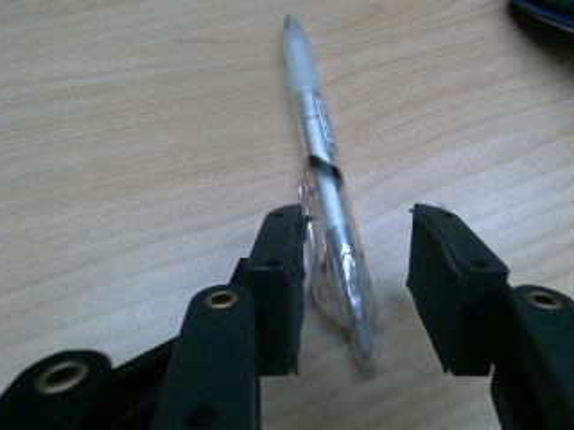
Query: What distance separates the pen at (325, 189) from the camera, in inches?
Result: Around 4.8in.
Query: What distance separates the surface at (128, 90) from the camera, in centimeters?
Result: It's about 16.2cm away.
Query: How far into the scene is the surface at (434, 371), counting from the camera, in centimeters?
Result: About 10.1cm.
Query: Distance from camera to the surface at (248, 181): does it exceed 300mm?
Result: No
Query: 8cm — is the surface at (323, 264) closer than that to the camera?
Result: No
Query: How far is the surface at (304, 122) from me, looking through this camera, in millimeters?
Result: Somewhere near 138mm.
